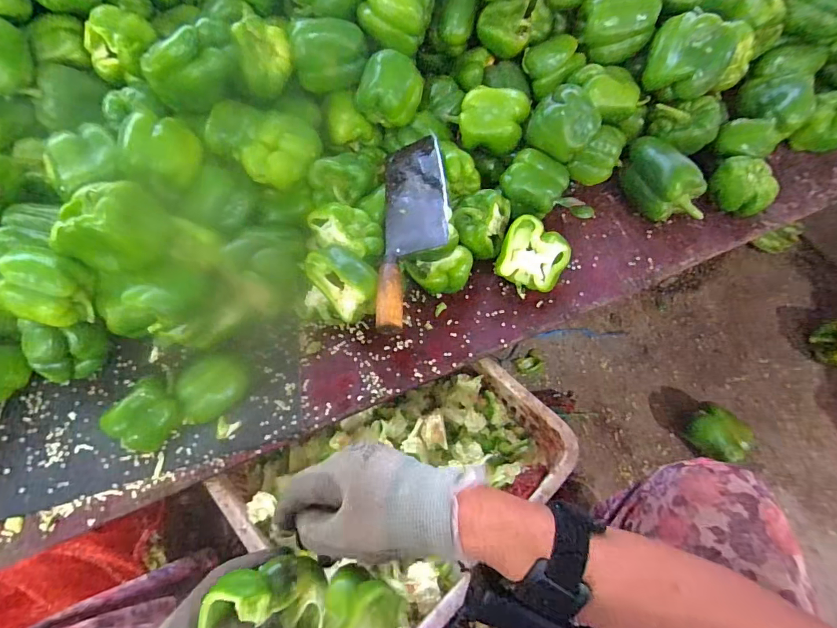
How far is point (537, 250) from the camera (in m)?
0.552
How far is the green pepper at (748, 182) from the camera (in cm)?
63.1
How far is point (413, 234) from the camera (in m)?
0.544
